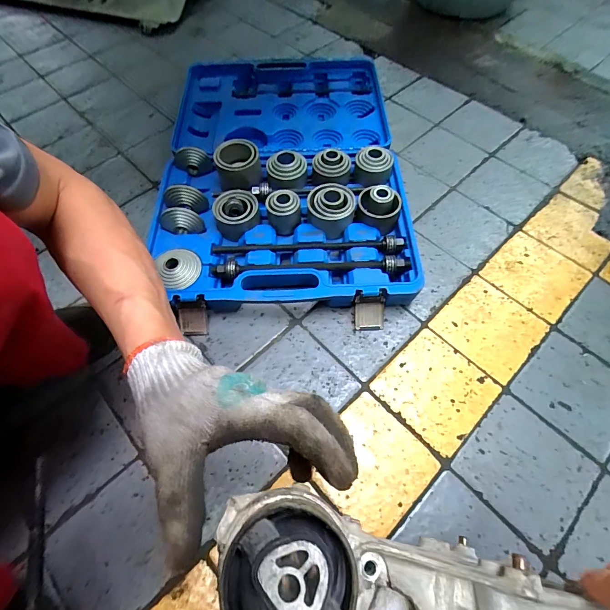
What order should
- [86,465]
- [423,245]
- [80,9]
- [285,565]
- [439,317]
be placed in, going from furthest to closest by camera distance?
[80,9], [423,245], [439,317], [86,465], [285,565]

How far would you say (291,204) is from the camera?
0.615m

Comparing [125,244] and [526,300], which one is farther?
[526,300]

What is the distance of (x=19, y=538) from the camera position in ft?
1.457

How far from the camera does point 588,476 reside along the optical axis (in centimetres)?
46.7

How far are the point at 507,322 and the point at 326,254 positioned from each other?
0.332 metres

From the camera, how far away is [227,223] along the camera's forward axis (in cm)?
63.2

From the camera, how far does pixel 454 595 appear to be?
19.3 cm

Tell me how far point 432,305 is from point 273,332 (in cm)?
28.2

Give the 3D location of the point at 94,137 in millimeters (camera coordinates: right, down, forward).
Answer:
(-521, -415, 851)

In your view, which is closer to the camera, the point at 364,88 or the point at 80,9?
the point at 364,88

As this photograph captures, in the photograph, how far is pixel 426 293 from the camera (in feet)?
2.014

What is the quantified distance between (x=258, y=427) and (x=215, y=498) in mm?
321

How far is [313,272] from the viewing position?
577mm

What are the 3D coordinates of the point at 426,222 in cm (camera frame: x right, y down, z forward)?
(24.3, -16.5, 68.4)

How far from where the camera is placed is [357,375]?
54.7cm

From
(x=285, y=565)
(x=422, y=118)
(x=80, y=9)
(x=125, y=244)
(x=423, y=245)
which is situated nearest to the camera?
(x=285, y=565)

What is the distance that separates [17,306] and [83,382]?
325 mm

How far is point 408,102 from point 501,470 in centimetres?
82.4

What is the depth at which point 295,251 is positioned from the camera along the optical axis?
2.034ft

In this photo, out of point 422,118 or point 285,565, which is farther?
point 422,118

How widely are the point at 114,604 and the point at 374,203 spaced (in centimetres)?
68.3

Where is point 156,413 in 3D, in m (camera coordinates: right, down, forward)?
(-0.105, 0.077, 0.243)
